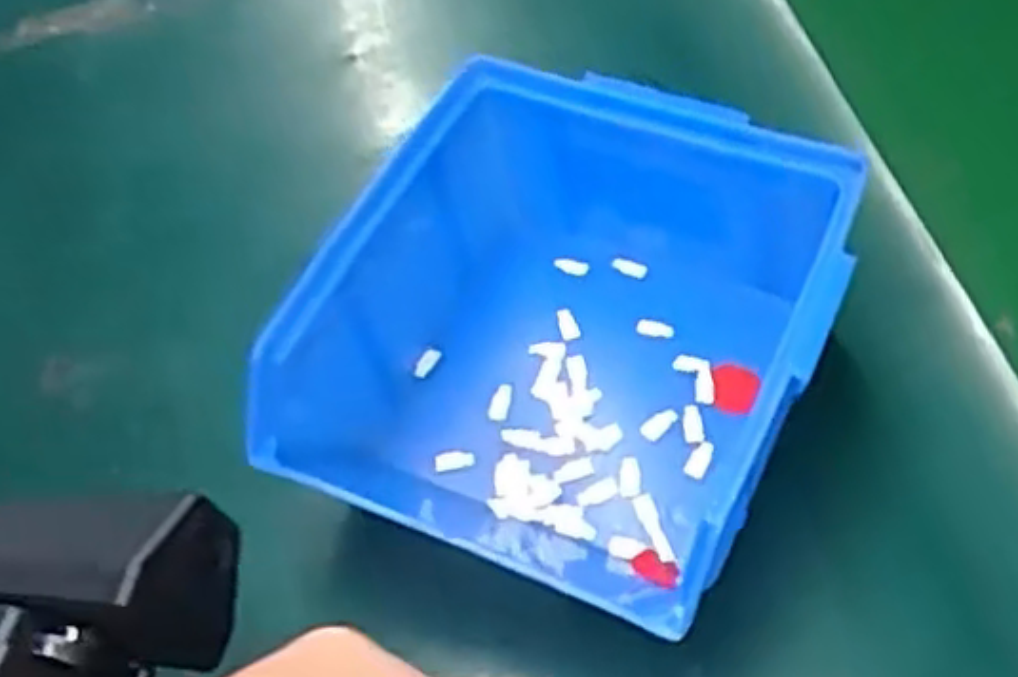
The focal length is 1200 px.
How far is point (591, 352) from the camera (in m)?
0.290
